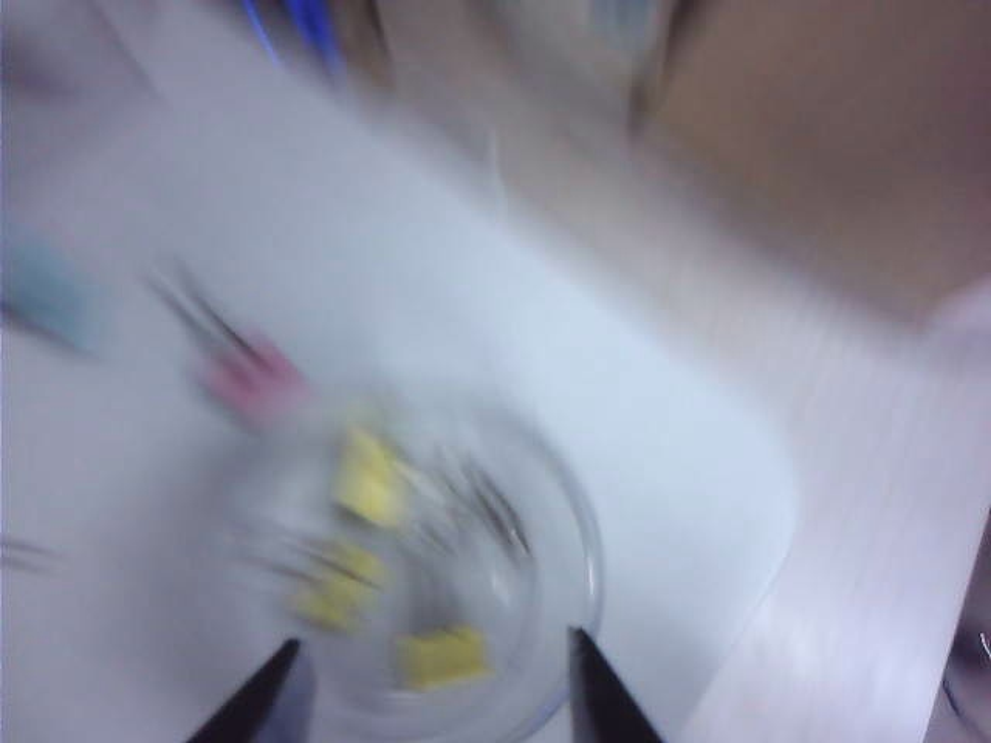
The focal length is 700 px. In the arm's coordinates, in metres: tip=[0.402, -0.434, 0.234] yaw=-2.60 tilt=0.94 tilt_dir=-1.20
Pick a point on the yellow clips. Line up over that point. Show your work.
Yellow clips: pixel (442, 658)
Going straight down, the gripper lands at: (369, 672)
Offset right in the picture ≈ 0.023 m
Offset up in the picture ≈ 0.005 m
Picture right, in the arm's axes = (cos(yaw), sin(yaw)) = (cos(-2.60), sin(-2.60)) = (-0.857, -0.516)
Picture up, in the arm's axes = (-sin(yaw), cos(yaw)) = (0.516, -0.857)
Move = offset right × picture right + offset up × picture up = 0.023 × (-0.857, -0.516) + 0.005 × (0.516, -0.857) = (-0.017, -0.016) m
Goal = tip + move = (0.402, -0.434) + (-0.017, -0.016) = (0.385, -0.450) m
Distance to move = √((-0.017)² + (-0.016)²) = 0.023 m
Lined up already (within 0.02 m)? 0.023 ≥ 0.02, so no
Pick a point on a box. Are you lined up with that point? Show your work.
Box: pixel (542, 513)
Going straight down, the gripper lands at: (369, 672)
Offset right in the picture ≈ 0.058 m
Offset up in the picture ≈ 0.056 m
Picture right, in the arm's axes = (cos(yaw), sin(yaw)) = (cos(-2.60), sin(-2.60)) = (-0.857, -0.516)
Picture up, in the arm's axes = (-sin(yaw), cos(yaw)) = (0.516, -0.857)
Move = offset right × picture right + offset up × picture up = 0.058 × (-0.857, -0.516) + 0.056 × (0.516, -0.857) = (-0.021, -0.078) m
Goal = tip + move = (0.402, -0.434) + (-0.021, -0.078) = (0.381, -0.512) m
Distance to move = √((-0.021)² + (-0.078)²) = 0.081 m
Lined up (within 0.02 m)? 0.081 ≥ 0.02, so no
